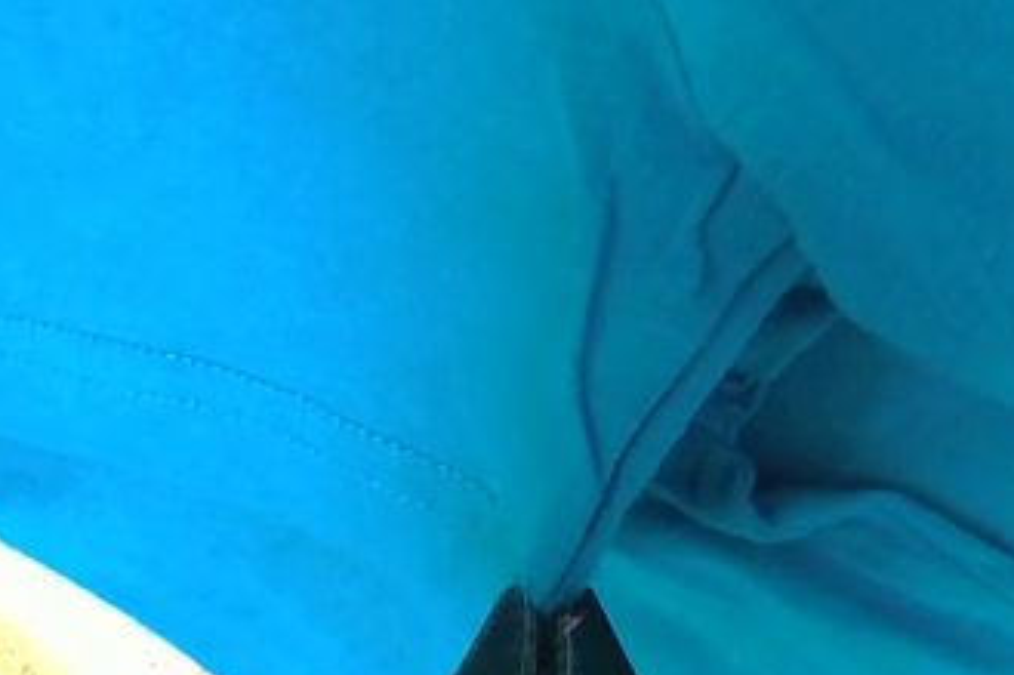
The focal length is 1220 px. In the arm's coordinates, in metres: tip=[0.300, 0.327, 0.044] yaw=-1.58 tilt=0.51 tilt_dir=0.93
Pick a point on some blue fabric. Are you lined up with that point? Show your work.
Blue fabric: pixel (303, 146)
Spot straight below the gripper: (597, 545)
Gap right in the picture ≈ -0.035 m
Gap up in the picture ≈ 0.051 m
Picture right, in the arm's axes = (cos(yaw), sin(yaw)) = (cos(-1.58), sin(-1.58)) = (-0.009, -1.000)
Picture up, in the arm's axes = (-sin(yaw), cos(yaw)) = (1.000, -0.009)
Move = gap right × picture right + gap up × picture up = -0.035 × (-0.009, -1.000) + 0.051 × (1.000, -0.009) = (0.051, 0.035) m
New position = tip + move = (0.300, 0.327) + (0.051, 0.035) = (0.351, 0.362) m
Length of the move = √(0.051² + 0.035²) = 0.062 m
Lined up (within 0.02 m)? 0.062 ≥ 0.02, so no
